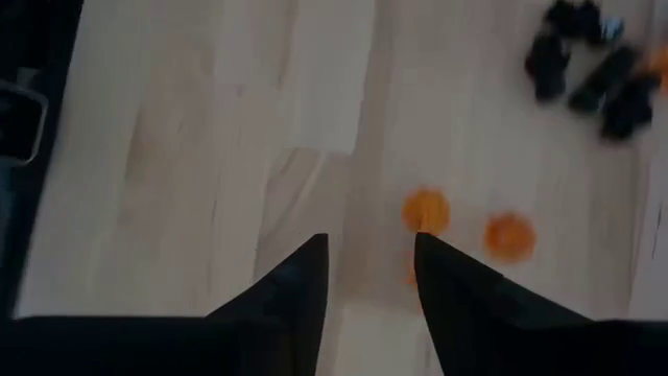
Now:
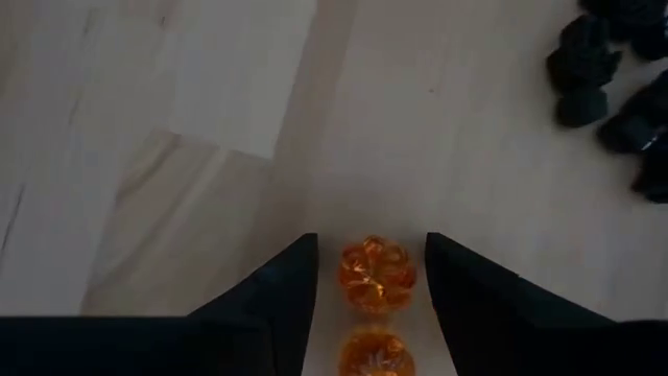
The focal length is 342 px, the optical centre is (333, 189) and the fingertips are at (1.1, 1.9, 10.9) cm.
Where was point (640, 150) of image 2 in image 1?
[596, 112]
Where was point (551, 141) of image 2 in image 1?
[534, 114]
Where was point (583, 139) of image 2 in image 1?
[558, 110]
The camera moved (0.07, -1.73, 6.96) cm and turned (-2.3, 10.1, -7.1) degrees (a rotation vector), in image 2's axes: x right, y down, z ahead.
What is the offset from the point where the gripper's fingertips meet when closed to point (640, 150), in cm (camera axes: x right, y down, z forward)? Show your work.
Match in image 1: (596, 112)
Lens distortion: small
With the camera's turn undone = (596, 112) rotated by (2.3, -10.1, 7.1) degrees = (520, 133)
Shift in x = 520 - 640 = -120 px
Pixels from centre = 520 - 333 = 187 px
Depth = (focal length * move right - pixels from centre * move ahead) / shift = (342 * 0.07 - 187 * 6.96) / (-120) = (23.94 - 1301.52) / (-120) = -1277.58 / (-120) = 10.6 cm
Right of the camera = (x - centre x) * depth / focal length = (640 - 333) * 10.6 / 342 = 9.5 cm
Down from the camera = (y - centre y) * depth / focal length = (150 - 189) * 10.6 / 342 = -1.2 cm
Offset = (right, down, depth) - fingertips = (9.5, -1.2, 10.6) - (1.1, 1.9, 10.9) = (8.4, -3.1, -0.3) cm
Would the fingertips close on that exact spot? no
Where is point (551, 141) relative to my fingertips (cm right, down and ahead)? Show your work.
Match in image 1: (534, 114)
Lens distortion: small
With the camera's turn undone = (534, 114) rotated by (2.3, -10.1, 7.1) degrees = (469, 126)
Shift in x = 469 - 551 = -82 px
Pixels from centre = 469 - 333 = 136 px
Depth = (focal length * move right - pixels from centre * move ahead) / shift = (342 * 0.07 - 136 * 6.96) / (-82) = (23.94 - 946.56) / (-82) = -922.62 / (-82) = 11.3 cm
Right of the camera = (x - centre x) * depth / focal length = (551 - 333) * 11.3 / 342 = 7.2 cm
Down from the camera = (y - centre y) * depth / focal length = (141 - 189) * 11.3 / 342 = -1.6 cm
Offset = (right, down, depth) - fingertips = (7.2, -1.6, 11.3) - (1.1, 1.9, 10.9) = (6.1, -3.5, 0.4) cm
Would the fingertips close on that exact spot? no
